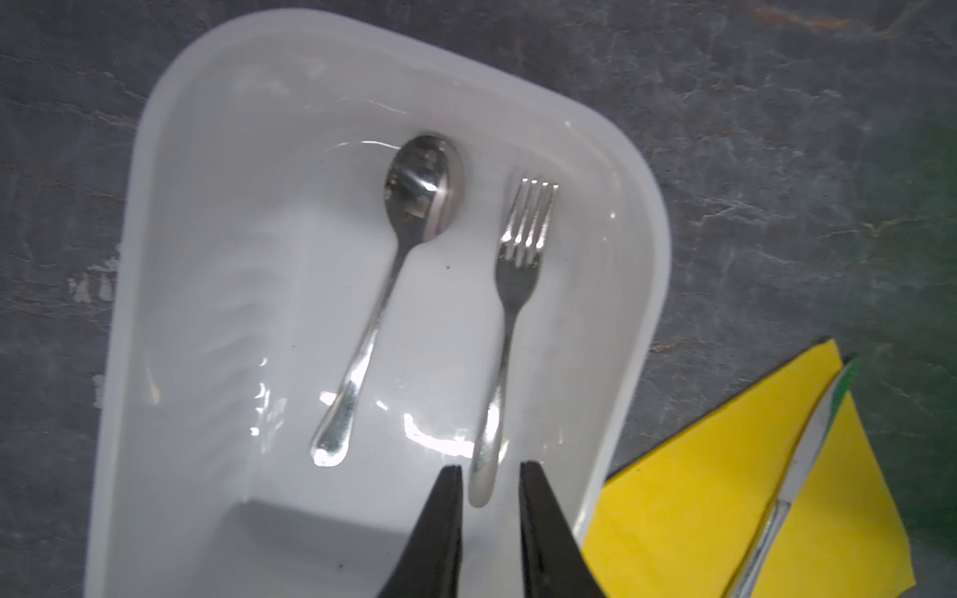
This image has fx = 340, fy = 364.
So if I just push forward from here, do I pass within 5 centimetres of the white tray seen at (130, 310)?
nope

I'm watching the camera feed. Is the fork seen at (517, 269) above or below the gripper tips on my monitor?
above

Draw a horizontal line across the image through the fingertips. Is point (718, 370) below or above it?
above

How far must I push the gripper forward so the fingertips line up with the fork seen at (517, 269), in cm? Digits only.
9.9

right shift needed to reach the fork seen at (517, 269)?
yep

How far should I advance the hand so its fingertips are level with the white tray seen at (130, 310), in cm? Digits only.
2.8

